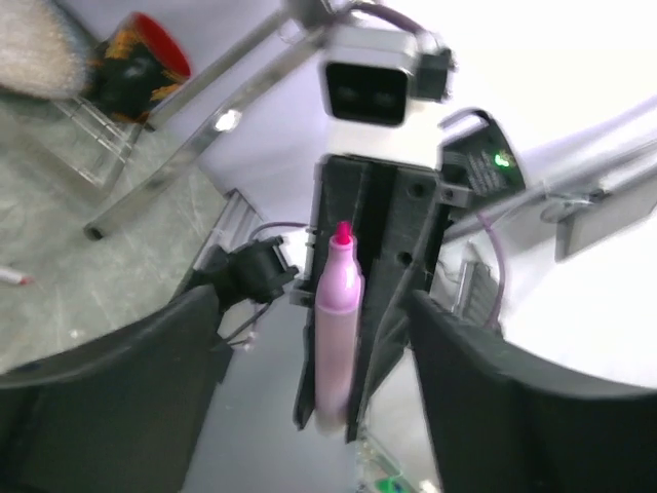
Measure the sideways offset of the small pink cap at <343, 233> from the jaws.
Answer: 1.1 centimetres right
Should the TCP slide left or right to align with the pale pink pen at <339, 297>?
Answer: Right
